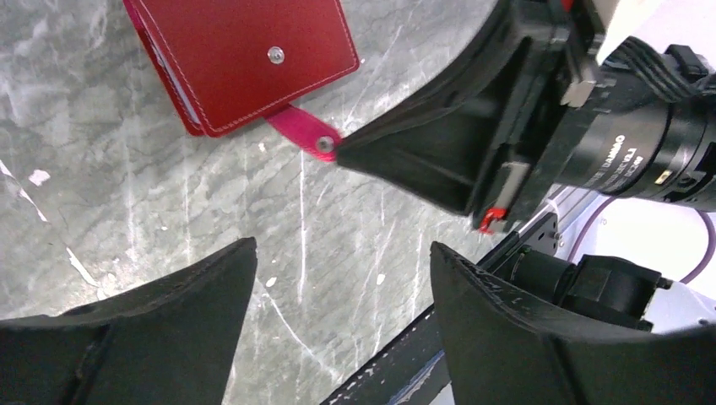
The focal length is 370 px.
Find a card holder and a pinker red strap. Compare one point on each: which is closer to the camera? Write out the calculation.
Card holder: at (246, 63), depth: about 19.0 cm
Pinker red strap: at (300, 130), depth: about 21.1 cm
Depths: 19.0 < 21.1
Answer: card holder
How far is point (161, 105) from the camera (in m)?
0.194
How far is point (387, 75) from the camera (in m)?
0.281
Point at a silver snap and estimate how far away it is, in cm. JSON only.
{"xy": [275, 55], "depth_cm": 19.7}
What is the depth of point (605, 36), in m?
0.114
